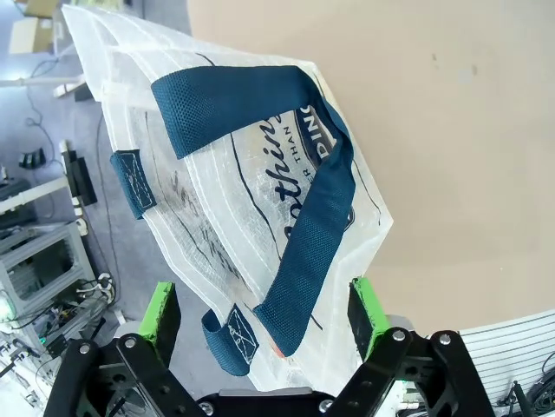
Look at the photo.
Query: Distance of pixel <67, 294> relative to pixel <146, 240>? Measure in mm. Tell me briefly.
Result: The Euclidean distance from pixel <146, 240> to pixel <67, 294> measures 734 millimetres.
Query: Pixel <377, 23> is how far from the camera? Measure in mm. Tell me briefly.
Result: From the viewpoint of this photo, pixel <377, 23> is 337 millimetres away.
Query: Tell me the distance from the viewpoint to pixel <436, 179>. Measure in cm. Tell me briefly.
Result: The estimated depth of pixel <436, 179> from the camera is 38.0 centimetres.
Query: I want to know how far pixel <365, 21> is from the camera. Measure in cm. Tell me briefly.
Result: Pixel <365, 21> has a depth from the camera of 34.0 centimetres.
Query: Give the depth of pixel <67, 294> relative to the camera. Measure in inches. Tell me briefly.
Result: From where the picture was taken, pixel <67, 294> is about 68.4 inches away.
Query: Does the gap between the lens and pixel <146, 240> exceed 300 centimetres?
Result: No.
